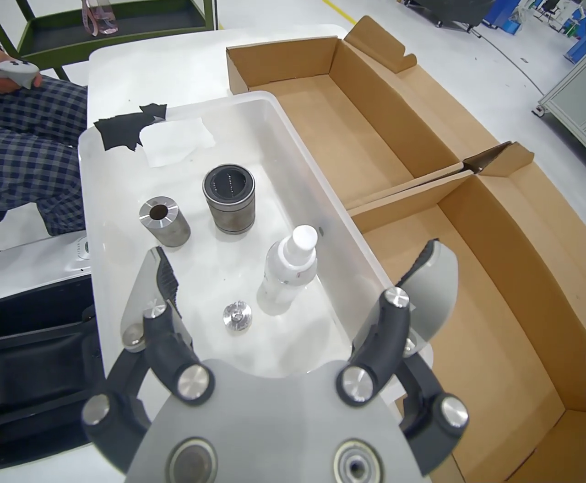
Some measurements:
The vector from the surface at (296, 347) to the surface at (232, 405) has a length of 190 millimeters.
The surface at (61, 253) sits 461 millimeters from the camera.
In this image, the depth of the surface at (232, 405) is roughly 53 millimeters.
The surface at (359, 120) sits 379 millimeters from the camera.
